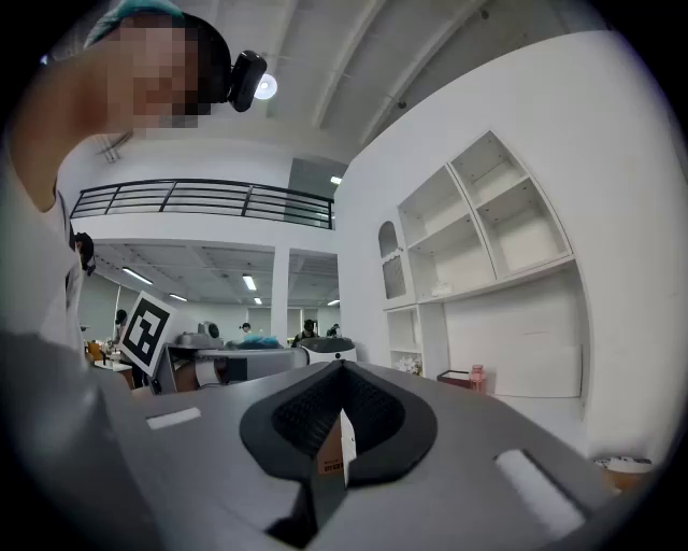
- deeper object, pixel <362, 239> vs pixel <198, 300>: Pixel <198, 300>.
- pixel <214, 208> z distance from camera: 2.22 metres.
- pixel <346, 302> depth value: 2.18 metres.
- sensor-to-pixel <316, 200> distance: 3.14 metres.
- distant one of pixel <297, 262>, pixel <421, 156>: Pixel <297, 262>.
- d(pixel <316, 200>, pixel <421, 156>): 2.45 metres.
